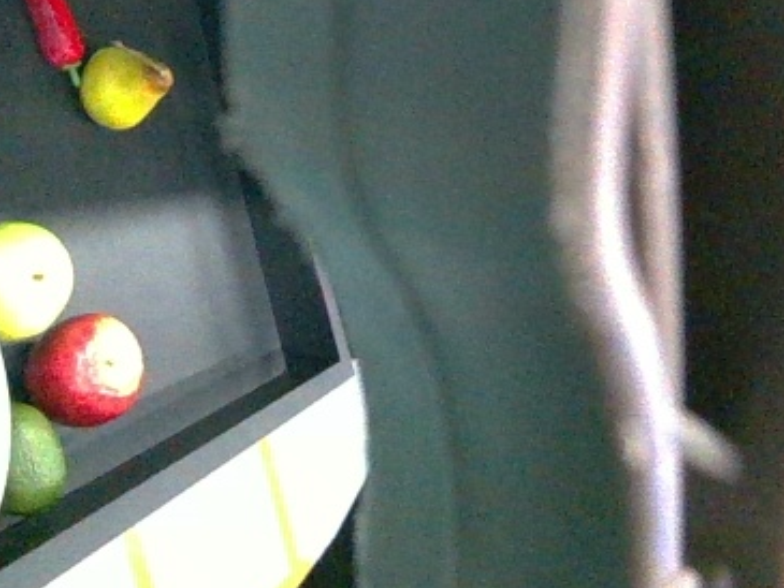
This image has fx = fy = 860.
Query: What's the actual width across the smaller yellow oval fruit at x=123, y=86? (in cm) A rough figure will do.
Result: 7
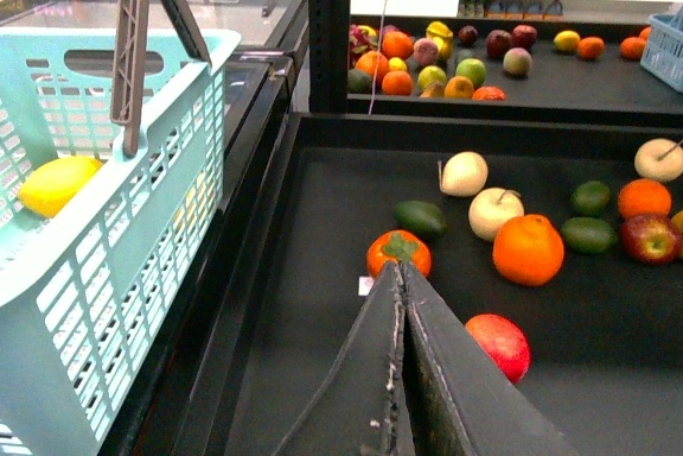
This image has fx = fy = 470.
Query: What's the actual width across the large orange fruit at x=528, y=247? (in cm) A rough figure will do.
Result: 9
